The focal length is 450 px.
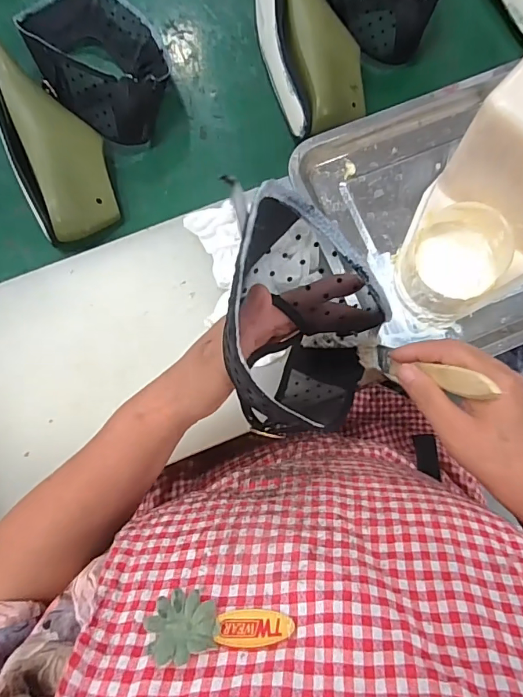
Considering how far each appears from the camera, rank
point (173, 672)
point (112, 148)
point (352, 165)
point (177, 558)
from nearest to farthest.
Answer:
point (173, 672) → point (177, 558) → point (352, 165) → point (112, 148)

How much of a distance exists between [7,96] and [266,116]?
29.6 cm

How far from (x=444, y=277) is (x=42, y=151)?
1.508 ft

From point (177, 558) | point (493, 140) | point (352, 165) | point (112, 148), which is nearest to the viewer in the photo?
point (177, 558)

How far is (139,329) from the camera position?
1.640ft

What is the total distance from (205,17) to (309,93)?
0.22 m

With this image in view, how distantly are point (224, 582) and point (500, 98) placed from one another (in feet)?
1.27

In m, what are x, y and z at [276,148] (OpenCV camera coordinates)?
(0.020, -0.253, 0.578)

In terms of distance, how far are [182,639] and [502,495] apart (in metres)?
0.22

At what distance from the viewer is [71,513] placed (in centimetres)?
31.3

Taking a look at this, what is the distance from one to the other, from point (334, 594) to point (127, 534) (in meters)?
0.14

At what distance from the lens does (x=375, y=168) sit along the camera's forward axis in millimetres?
502

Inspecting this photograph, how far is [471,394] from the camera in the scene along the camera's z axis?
288 mm

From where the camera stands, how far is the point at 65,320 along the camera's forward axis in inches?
18.97

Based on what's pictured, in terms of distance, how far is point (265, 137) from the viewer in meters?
0.58

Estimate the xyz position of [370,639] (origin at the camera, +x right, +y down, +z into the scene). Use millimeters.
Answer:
(53, 143, 215)

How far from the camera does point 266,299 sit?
9.95 inches

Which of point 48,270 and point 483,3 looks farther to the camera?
point 483,3

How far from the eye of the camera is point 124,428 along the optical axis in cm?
31.2

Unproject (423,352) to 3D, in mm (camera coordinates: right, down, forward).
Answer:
(122, 3, 330)

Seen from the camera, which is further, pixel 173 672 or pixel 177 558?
pixel 177 558

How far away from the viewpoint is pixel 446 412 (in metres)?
0.30
